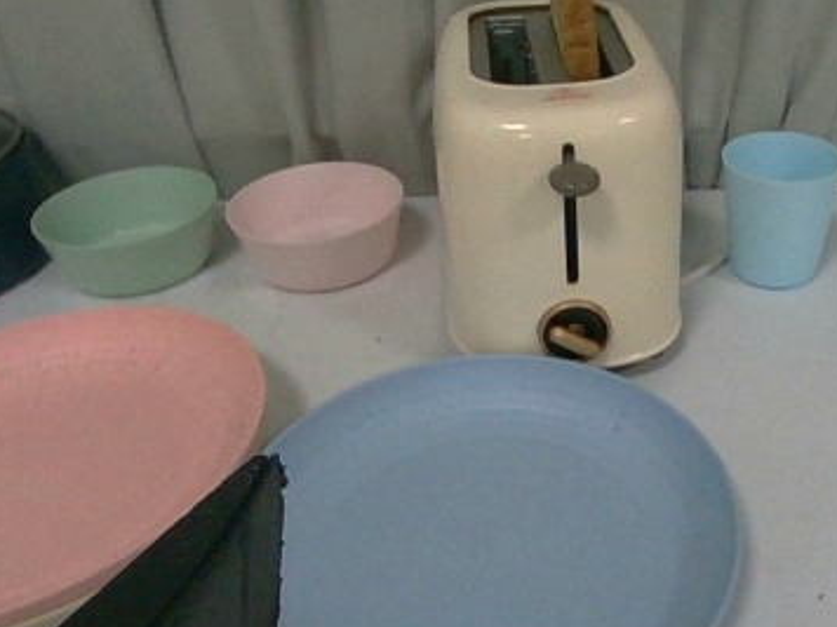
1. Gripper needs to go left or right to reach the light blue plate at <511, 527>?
Left
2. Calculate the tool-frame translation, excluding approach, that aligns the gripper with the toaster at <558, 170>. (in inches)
Left 0.2 in, then down 4.8 in
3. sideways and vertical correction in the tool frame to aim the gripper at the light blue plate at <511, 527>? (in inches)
Left 1.1 in, then down 10.0 in
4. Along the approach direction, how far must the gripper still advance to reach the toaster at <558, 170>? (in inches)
13.0 in
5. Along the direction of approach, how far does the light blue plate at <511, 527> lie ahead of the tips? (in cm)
23.2 cm
